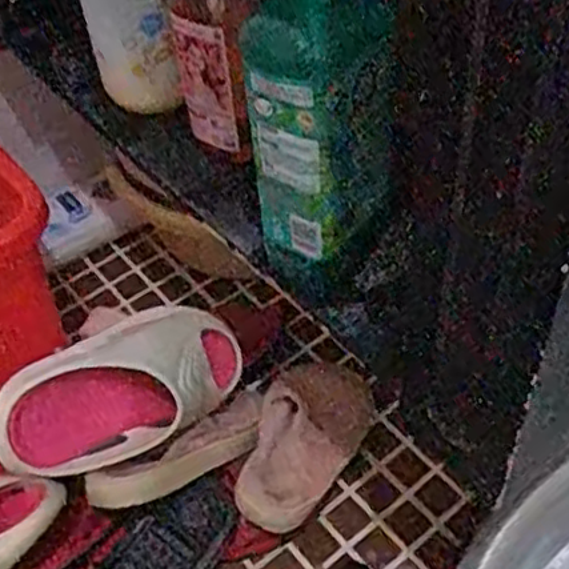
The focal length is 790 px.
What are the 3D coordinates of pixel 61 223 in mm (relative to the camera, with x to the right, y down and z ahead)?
(-300, -83, 1055)

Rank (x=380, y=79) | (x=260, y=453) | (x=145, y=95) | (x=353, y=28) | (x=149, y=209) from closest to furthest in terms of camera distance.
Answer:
(x=353, y=28)
(x=380, y=79)
(x=145, y=95)
(x=260, y=453)
(x=149, y=209)

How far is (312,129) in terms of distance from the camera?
1.500 ft

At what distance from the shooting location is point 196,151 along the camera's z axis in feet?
2.18

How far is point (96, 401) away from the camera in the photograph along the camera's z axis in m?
0.72

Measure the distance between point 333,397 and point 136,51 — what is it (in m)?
0.41

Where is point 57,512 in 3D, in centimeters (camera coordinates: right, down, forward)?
(-20.1, 20.2, 70.6)

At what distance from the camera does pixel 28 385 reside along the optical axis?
0.69 m

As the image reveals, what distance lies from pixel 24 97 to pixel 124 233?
0.984 ft

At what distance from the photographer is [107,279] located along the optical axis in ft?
3.61

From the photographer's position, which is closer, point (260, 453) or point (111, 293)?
point (260, 453)

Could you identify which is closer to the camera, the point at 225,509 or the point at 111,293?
the point at 225,509

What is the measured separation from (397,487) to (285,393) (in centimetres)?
15.4

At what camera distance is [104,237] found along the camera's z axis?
42.39 inches

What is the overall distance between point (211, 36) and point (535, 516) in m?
0.47

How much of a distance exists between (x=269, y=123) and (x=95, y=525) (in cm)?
44.0

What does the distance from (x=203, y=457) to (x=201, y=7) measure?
1.368 ft

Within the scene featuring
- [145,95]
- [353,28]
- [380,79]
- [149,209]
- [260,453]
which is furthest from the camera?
[149,209]

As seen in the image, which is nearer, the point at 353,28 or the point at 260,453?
the point at 353,28

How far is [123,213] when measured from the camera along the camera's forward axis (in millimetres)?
1055

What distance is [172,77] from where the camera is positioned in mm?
686

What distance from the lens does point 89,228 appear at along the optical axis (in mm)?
1062

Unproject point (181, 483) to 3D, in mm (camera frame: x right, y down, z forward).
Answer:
(-97, 187, 750)
